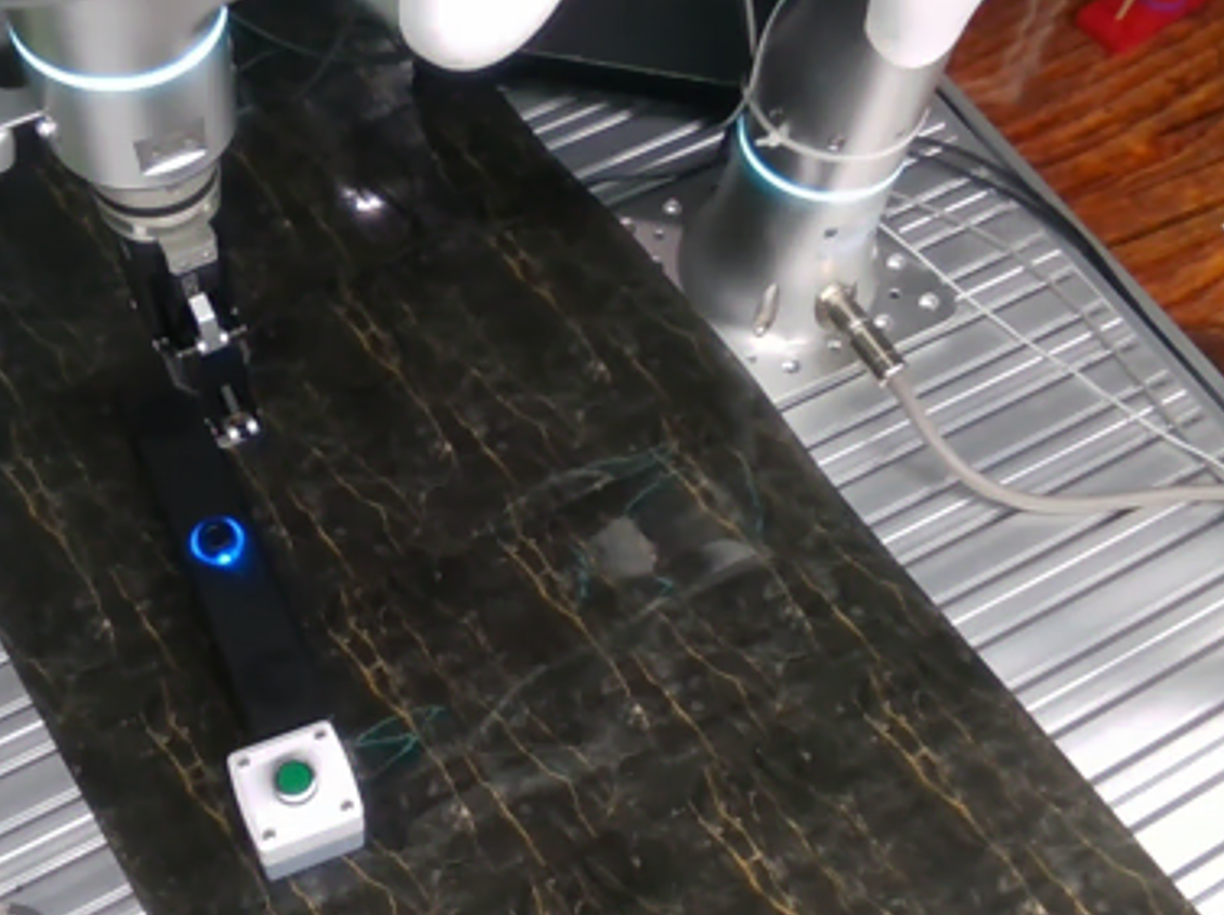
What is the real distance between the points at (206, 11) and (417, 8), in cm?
11.1
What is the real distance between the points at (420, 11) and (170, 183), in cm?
17.8
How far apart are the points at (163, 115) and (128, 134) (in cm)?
2.0
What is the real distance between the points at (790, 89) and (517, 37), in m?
0.420
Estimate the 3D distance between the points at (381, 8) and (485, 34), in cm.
4.6
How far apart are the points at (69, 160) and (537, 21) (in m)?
0.243
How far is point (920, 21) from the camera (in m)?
0.930
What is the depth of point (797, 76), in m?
1.008
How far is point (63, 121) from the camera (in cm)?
71.3
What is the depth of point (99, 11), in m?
0.642
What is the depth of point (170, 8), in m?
0.656
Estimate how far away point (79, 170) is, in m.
0.742
